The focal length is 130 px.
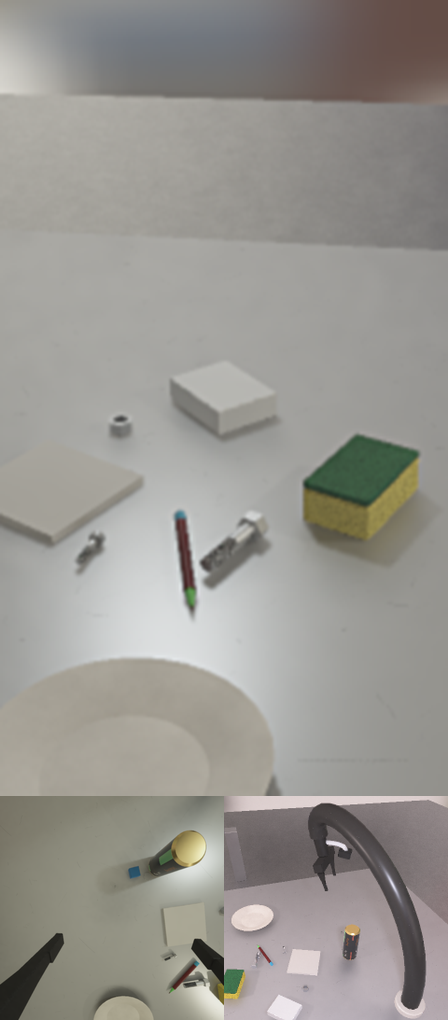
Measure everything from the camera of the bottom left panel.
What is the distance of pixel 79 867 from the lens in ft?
1.072

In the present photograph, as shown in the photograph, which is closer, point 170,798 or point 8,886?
point 170,798

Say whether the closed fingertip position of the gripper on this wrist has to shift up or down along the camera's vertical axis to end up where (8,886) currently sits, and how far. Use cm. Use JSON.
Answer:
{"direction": "up", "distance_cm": 8.2}

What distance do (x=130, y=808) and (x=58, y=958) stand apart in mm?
428

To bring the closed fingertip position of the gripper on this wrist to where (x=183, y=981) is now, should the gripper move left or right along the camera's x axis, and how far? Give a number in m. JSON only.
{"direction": "right", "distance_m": 0.190}

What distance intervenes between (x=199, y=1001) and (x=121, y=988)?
0.227m

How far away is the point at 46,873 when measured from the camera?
32.9 cm

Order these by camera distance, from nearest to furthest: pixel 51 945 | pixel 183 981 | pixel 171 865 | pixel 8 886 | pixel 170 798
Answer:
pixel 51 945 < pixel 171 865 < pixel 170 798 < pixel 8 886 < pixel 183 981

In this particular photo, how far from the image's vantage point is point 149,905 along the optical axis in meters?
0.338

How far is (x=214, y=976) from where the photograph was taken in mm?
361

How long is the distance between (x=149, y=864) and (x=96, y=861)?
132 mm

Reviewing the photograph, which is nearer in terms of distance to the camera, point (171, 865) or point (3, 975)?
point (171, 865)

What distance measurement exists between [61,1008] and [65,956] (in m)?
0.160

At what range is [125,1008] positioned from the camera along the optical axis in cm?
37.0

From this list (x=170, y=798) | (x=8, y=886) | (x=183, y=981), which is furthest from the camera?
(x=183, y=981)

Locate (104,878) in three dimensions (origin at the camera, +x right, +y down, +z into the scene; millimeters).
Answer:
(-20, -75, 330)

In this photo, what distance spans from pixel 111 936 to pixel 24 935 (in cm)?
23.5

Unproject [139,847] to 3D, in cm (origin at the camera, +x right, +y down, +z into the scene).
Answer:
(6.8, -15.0, 32.0)

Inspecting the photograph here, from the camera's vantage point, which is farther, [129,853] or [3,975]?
[3,975]

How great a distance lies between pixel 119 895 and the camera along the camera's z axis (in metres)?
0.335

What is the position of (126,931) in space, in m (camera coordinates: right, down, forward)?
(0.040, 0.064, 0.346)

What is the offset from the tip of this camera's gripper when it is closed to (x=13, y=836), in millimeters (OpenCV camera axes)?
(-255, -203, 214)

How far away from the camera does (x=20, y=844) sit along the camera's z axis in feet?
1.052

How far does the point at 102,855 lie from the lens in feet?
1.059

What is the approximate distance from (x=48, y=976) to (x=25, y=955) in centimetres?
8.8

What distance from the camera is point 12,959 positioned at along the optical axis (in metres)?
0.358

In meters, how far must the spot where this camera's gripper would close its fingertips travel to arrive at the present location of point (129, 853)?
0.275
